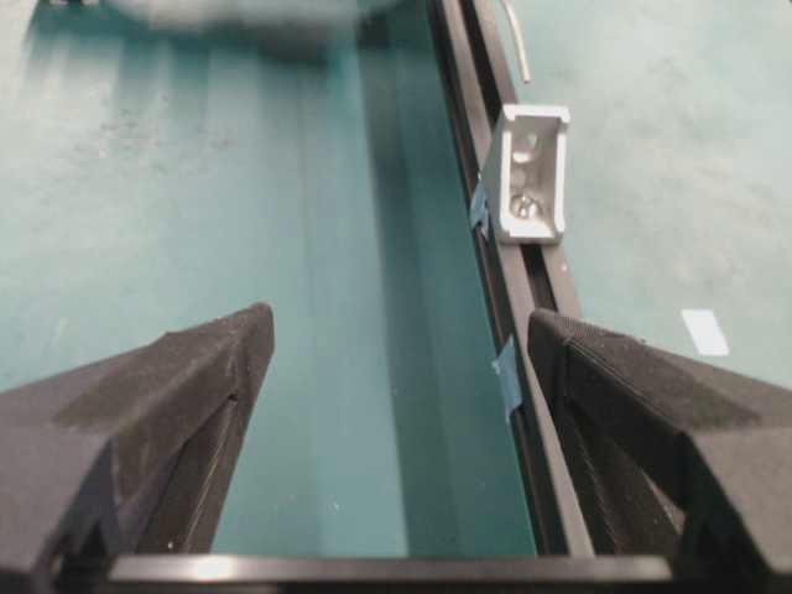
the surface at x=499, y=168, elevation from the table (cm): 4.8
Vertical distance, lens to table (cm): 19.4
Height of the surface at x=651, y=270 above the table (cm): 0.0
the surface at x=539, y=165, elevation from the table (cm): 4.5
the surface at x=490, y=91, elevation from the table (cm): 3.2
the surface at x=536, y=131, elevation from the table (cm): 5.6
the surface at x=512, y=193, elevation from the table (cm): 4.0
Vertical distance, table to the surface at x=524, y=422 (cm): 2.8
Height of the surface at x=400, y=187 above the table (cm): 0.0
